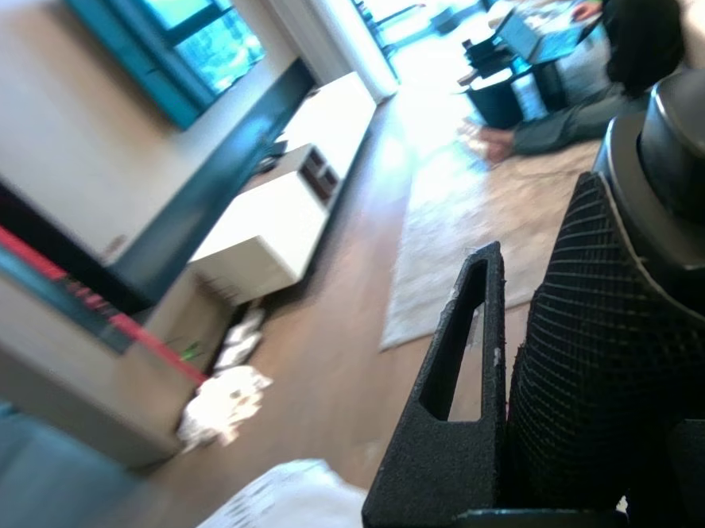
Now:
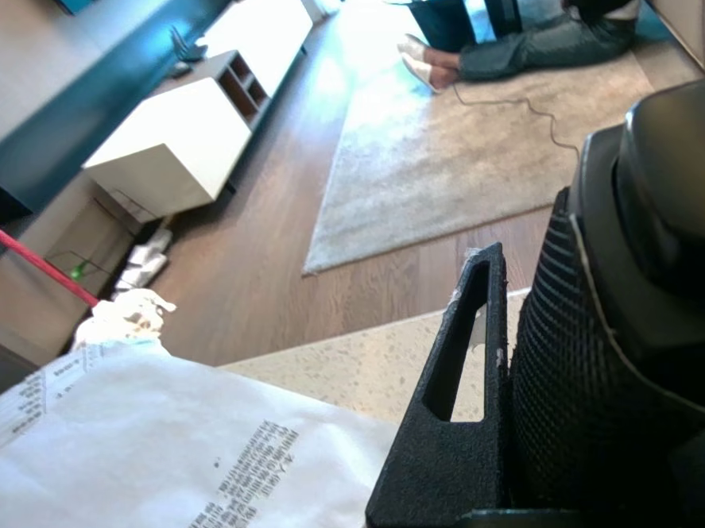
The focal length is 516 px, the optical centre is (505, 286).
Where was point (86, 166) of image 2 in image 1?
[193, 259]
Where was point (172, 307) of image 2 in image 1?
[269, 381]
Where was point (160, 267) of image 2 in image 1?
[255, 344]
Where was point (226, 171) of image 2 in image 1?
[308, 253]
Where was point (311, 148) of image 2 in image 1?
[381, 226]
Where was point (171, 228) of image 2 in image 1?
[263, 307]
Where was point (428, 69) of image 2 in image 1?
[484, 146]
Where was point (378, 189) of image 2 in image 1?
[445, 264]
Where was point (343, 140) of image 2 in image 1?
[410, 217]
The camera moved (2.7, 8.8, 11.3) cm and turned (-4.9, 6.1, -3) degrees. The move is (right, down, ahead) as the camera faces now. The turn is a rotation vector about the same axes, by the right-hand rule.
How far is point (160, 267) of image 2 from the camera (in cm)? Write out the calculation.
In image 1: (255, 344)
Lens distortion: small
Without the rotation = (255, 344) rotated by (4.9, -6.1, 3) degrees = (183, 286)
Shift in x = 183 - 160 = 23 px
Pixels from centre = 183 - 505 = -322 px
Depth = (focal length · move right - pixels from centre · move ahead) / shift = (516 · 2.7 - (-322) · 11.3) / 23 = (1393.2 - (-3638.6)) / 23 = 5031.8 / 23 = 218.8 cm
